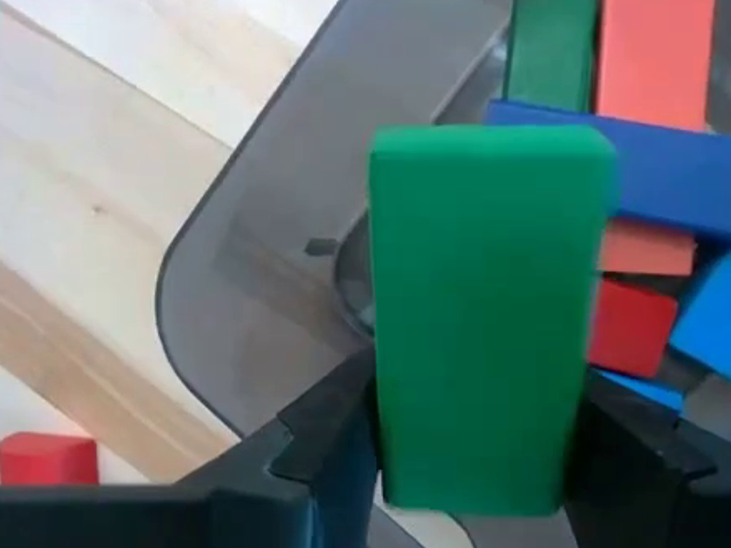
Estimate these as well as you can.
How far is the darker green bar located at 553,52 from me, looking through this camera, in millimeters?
152 mm
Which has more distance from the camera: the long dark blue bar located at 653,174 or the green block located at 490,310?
the long dark blue bar
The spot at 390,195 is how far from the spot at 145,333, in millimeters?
175 mm
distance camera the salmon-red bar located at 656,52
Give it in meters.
0.143 m
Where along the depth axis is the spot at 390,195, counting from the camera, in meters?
0.074 m
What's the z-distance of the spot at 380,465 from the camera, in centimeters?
9.6 cm
